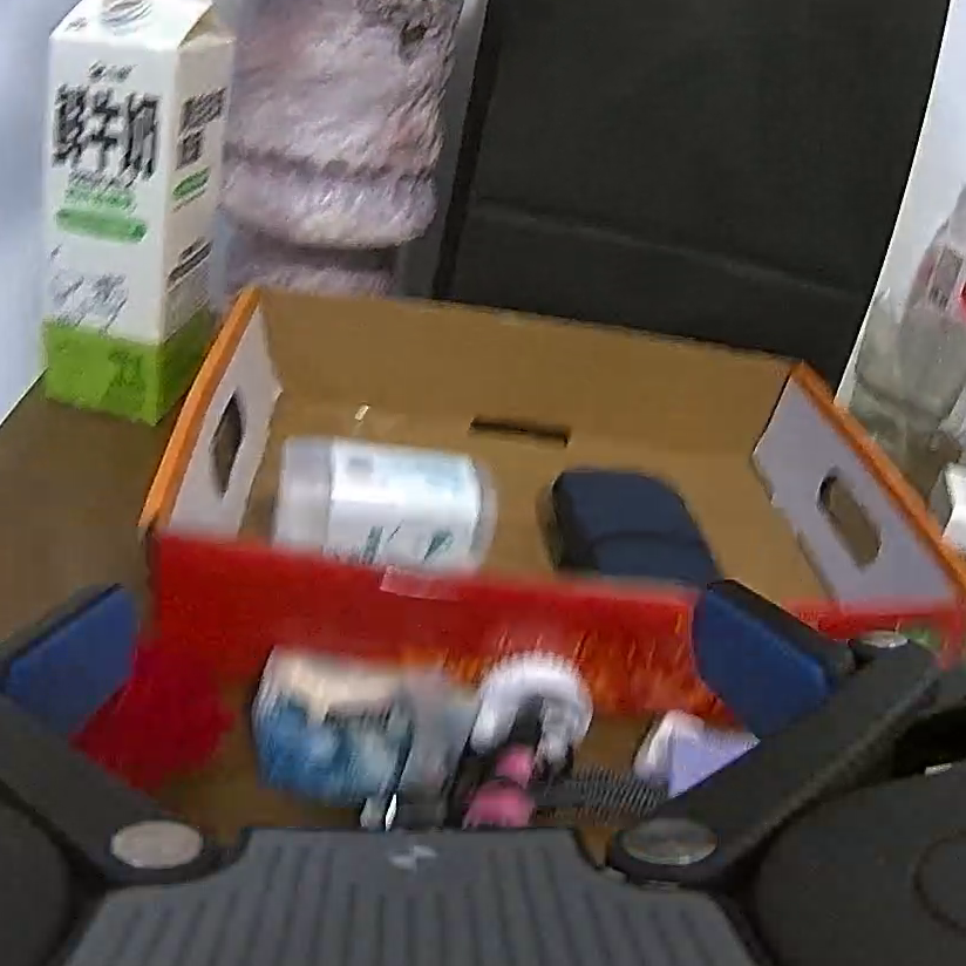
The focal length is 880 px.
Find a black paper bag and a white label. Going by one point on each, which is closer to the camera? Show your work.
Black paper bag: pixel (694, 120), depth: about 45.7 cm
White label: pixel (401, 507), depth: about 31.8 cm
Compare the depths: 31.8 < 45.7
Closer: white label
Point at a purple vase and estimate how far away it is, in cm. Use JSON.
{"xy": [342, 61], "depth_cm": 42.7}
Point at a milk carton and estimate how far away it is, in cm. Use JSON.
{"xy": [141, 61], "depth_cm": 37.3}
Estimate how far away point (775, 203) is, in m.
0.469
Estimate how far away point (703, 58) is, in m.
0.445
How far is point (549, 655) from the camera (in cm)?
29.3
